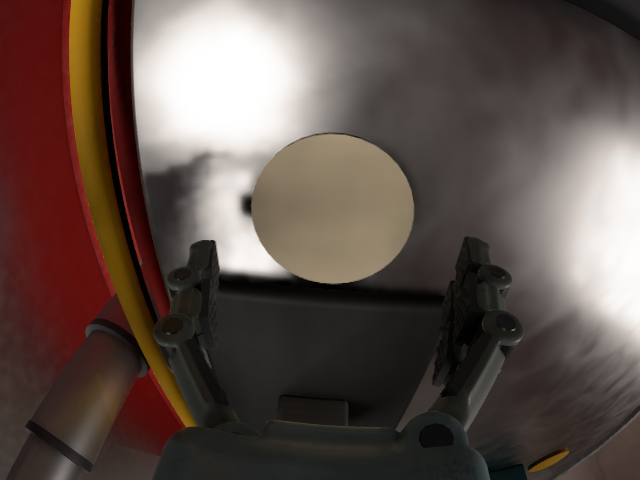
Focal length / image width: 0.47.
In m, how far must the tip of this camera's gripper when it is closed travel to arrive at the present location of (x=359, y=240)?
0.030

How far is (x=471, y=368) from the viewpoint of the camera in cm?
6.6

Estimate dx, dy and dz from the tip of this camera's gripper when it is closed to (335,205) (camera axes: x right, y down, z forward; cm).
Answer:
(0.0, -3.1, 1.5)

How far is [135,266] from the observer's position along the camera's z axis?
0.322 meters

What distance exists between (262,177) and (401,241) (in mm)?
85

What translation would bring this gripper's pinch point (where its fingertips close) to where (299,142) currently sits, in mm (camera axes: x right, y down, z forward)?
(-18, -61, -1)

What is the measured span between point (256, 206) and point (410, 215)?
0.278ft

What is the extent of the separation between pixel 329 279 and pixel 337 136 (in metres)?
0.086

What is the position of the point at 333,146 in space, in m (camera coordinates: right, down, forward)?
(0.007, -0.046, 0.144)

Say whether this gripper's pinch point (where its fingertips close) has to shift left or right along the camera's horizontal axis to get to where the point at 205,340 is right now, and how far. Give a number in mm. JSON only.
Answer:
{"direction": "left", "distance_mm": 50}

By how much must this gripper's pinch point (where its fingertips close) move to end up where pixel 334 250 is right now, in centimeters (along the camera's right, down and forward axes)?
(0.1, -0.6, 2.8)

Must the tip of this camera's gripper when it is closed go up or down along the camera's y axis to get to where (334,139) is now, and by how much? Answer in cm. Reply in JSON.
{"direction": "up", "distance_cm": 6.2}

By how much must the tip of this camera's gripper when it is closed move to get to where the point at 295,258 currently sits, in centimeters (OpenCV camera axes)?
(-2.2, -0.2, 3.2)

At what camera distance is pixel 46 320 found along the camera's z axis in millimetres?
953

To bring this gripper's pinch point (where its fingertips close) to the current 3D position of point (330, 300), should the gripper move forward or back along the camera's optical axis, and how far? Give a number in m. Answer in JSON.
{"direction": "forward", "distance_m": 0.037}

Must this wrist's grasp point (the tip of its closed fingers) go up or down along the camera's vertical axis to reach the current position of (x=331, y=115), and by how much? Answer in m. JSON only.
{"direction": "up", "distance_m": 0.075}

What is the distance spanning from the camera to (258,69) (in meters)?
0.133

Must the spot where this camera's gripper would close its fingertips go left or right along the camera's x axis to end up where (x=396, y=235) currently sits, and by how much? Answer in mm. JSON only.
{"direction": "right", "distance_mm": 35}

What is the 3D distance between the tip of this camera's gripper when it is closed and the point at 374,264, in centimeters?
3.9

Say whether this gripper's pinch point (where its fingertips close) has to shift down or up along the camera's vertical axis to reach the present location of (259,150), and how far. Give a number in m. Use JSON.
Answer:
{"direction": "up", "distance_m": 0.060}
